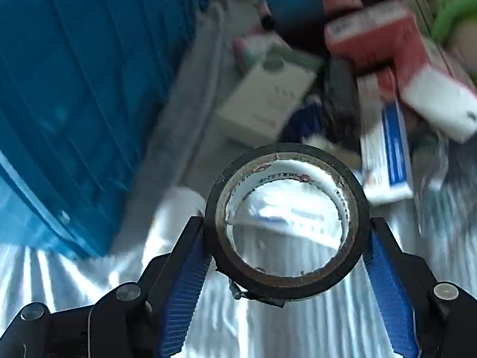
[request] is a 100 mm opening between the fingers too small for the black tape roll? Return a boolean.
[reply] false
[request] In the frame, is the black tape roll to the right or to the left of the blue bin at (57, 23)?
[reply] right
[request] Considering only the vertical axis of the image, is the black tape roll down or up from the blue bin at (57, 23)?
[reply] down
